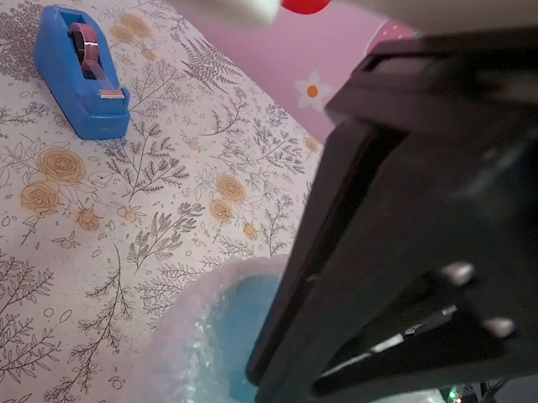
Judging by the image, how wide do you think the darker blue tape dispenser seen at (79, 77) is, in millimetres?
Approx. 64 millimetres.
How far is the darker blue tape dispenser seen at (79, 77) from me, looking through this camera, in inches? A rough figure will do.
Approx. 12 inches.
